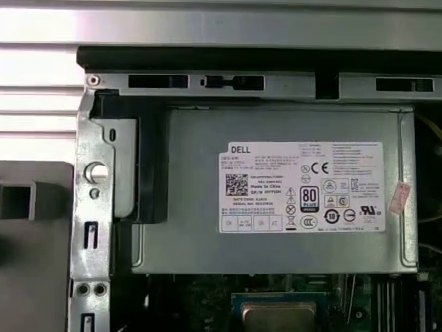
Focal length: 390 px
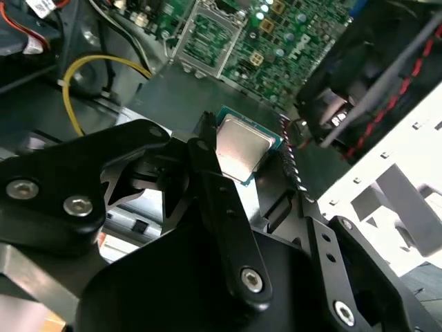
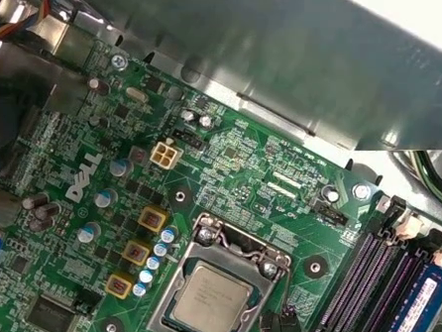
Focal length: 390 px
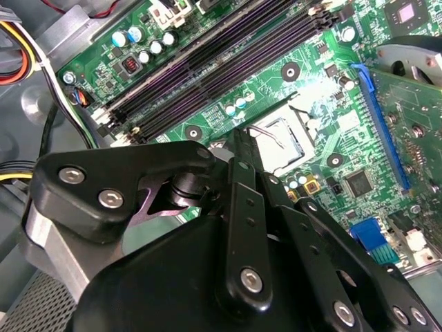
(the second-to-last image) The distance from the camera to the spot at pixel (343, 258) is 19 cm.
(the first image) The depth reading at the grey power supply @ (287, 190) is 18 cm.
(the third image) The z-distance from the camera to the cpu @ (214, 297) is 19 cm.
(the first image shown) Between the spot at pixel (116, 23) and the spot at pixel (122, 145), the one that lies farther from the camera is the spot at pixel (116, 23).
